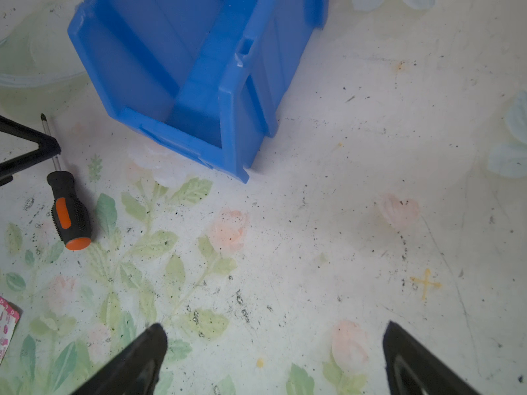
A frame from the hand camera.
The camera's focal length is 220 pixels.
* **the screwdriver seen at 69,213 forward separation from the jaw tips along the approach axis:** 0.165 m
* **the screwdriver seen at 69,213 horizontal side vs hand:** Left
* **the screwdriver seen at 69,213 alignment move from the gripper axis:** Left by 0.232 m, down by 0.033 m
